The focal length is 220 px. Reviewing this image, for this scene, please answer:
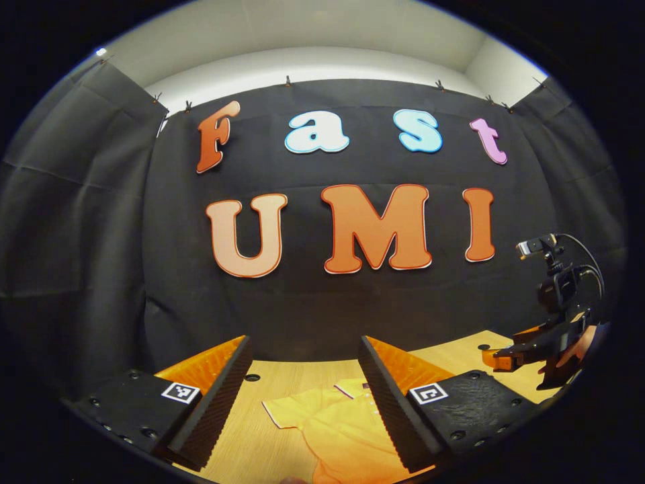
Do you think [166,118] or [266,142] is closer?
[266,142]

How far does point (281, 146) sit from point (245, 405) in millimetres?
1080

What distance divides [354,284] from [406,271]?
0.663 ft

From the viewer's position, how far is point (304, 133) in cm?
82.0

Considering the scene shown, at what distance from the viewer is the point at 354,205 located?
0.769 metres

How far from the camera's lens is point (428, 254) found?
0.743 m

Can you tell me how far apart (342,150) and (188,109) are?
42.12 inches

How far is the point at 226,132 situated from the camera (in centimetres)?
85.7

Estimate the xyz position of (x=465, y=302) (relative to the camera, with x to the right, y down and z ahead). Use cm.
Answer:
(61.7, 28.5, 73.2)

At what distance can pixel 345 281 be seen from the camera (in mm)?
755

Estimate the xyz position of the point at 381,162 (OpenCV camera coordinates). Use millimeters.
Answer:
(244, -366, 798)

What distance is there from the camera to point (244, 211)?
0.788m

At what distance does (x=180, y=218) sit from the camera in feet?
2.595

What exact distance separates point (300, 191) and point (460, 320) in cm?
90.6

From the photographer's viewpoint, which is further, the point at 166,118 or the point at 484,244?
the point at 166,118

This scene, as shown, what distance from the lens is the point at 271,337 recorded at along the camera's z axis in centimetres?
73.2

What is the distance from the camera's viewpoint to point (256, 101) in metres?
0.858

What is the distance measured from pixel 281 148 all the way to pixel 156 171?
710mm

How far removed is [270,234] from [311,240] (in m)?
0.153

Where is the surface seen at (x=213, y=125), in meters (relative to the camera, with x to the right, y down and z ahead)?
(-0.556, -0.710, 0.872)
